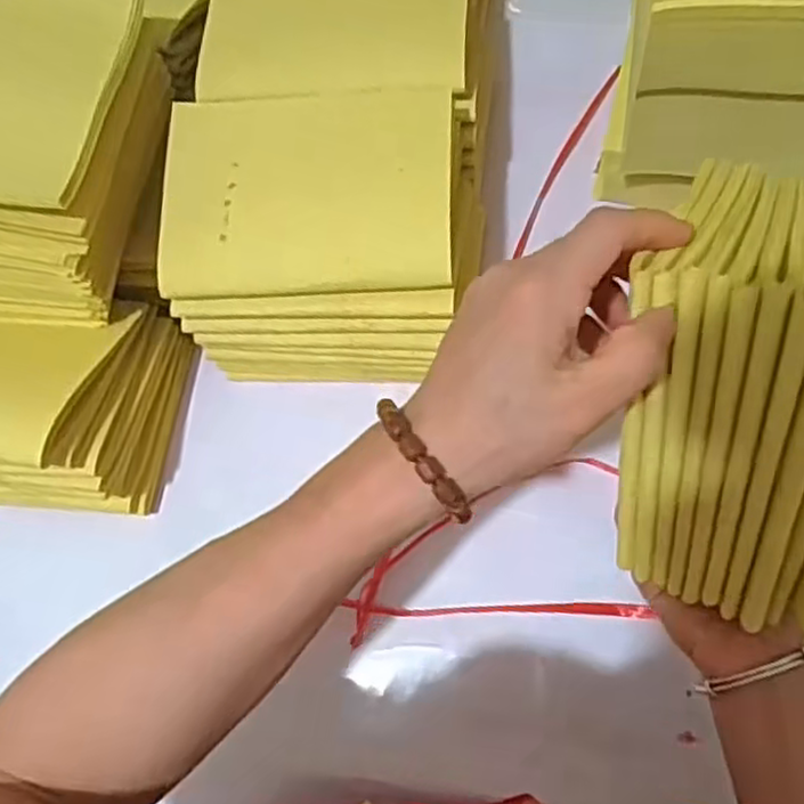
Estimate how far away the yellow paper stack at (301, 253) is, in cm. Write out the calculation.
Edge pixels: (158, 235), (484, 235)
Physical span ≈ 19.3 cm
Apparent span = 484 − 158 = 326 px
Focal length ≈ 780 px
Depth = focal length × physical span / apparent span = 780 × 19.3 / 326 = 46.2 cm
